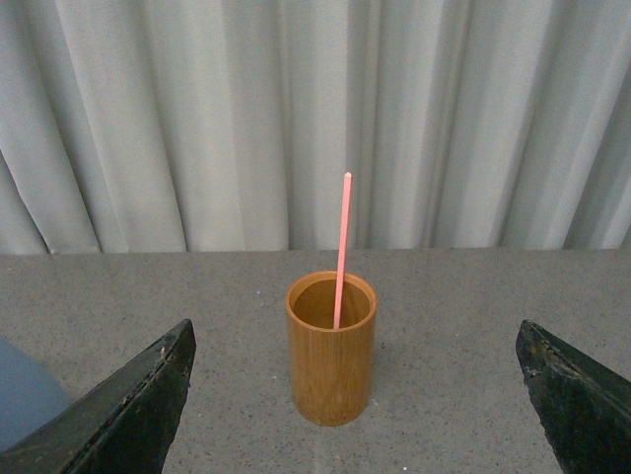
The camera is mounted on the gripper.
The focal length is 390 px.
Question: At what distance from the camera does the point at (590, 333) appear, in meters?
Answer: 0.483

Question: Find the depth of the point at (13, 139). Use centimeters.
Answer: 52.3

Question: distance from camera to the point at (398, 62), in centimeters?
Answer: 54.0

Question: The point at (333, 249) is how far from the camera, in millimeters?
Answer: 664

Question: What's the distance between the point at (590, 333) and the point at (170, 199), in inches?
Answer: 23.7

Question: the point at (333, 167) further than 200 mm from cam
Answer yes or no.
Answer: Yes

